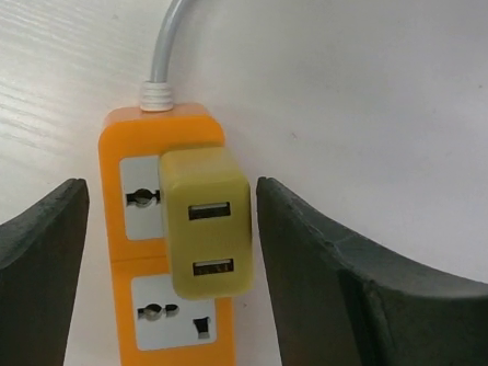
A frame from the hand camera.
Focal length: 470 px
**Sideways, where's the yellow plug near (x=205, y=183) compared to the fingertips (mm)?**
10 millimetres to the right.

